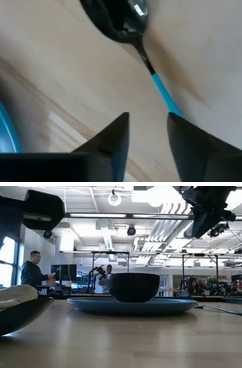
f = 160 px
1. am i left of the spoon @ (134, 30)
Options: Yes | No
No
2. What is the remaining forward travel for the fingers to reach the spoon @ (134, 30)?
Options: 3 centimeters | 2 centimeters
3 centimeters
